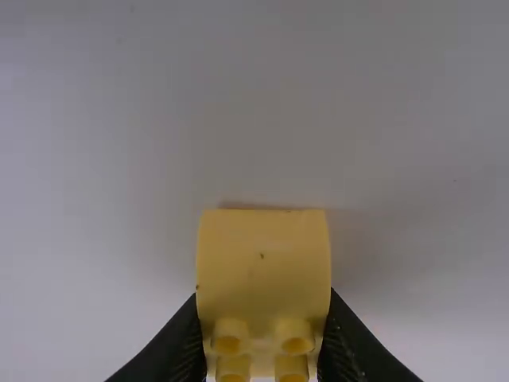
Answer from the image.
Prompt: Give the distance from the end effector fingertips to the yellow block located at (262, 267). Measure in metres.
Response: 0.029 metres

